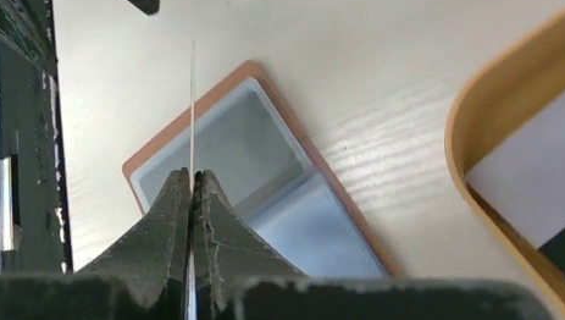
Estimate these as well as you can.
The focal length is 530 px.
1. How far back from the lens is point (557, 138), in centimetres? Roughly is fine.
It's 22 cm away.
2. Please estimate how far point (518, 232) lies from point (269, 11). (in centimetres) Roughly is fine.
I'd say 17 cm.
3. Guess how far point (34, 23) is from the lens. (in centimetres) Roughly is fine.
17 cm, roughly.
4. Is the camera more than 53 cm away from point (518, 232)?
no
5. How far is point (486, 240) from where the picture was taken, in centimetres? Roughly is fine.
Estimated at 23 cm.
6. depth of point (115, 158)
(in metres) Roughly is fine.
Maybe 0.32 m.
